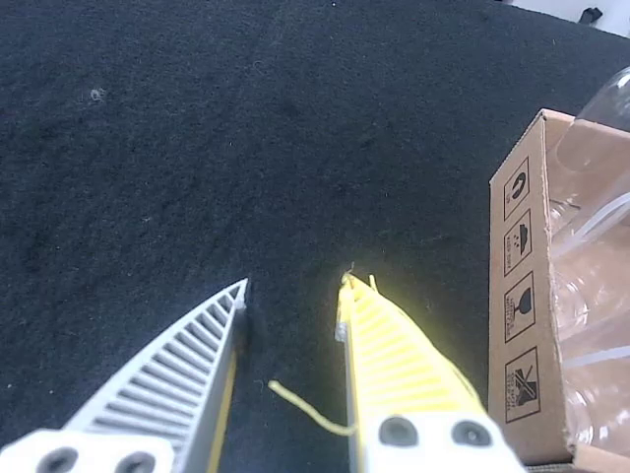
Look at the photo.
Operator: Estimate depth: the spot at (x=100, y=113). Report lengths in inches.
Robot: 9.1 inches
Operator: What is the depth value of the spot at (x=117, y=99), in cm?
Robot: 24.0 centimeters
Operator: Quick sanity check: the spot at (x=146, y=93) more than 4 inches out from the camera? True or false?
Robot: True
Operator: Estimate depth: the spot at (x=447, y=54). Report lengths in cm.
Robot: 28.8 centimeters
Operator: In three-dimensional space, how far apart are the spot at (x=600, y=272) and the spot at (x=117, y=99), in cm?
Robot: 25.3 centimeters
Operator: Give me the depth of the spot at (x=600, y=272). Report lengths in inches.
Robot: 7.8 inches
